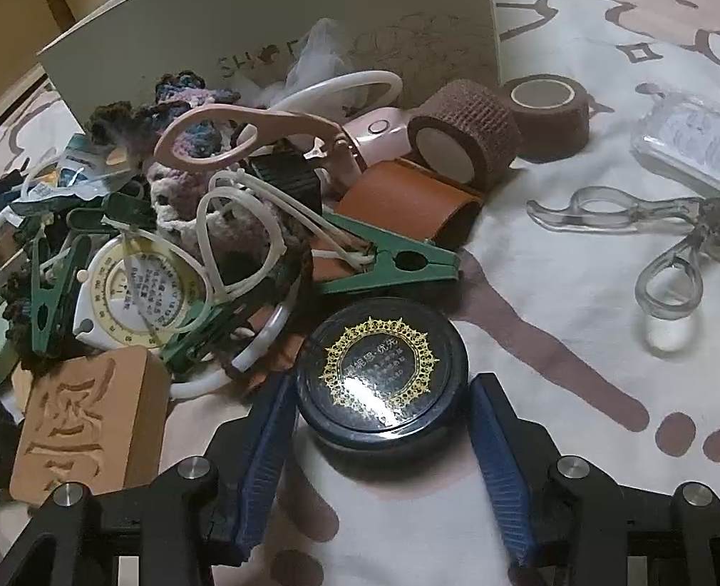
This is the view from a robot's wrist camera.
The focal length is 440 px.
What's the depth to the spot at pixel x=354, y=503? 10.6 cm or so.
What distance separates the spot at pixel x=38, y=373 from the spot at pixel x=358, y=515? My estimate is 14.7 cm.
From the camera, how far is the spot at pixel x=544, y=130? It's 16.1 cm away.
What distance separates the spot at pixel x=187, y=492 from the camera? 7.0 cm.
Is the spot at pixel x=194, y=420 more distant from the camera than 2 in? yes
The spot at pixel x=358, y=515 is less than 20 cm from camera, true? yes
